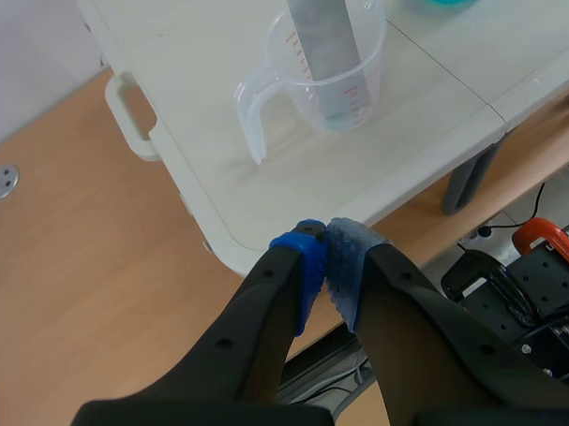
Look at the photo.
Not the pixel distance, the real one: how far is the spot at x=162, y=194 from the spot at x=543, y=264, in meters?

0.561 meters

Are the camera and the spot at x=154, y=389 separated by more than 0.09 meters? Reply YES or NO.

NO

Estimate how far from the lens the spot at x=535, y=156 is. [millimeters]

495 millimeters

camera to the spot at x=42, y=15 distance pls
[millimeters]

665 millimeters

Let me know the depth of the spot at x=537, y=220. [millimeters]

452 millimeters

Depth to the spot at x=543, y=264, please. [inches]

17.0 inches

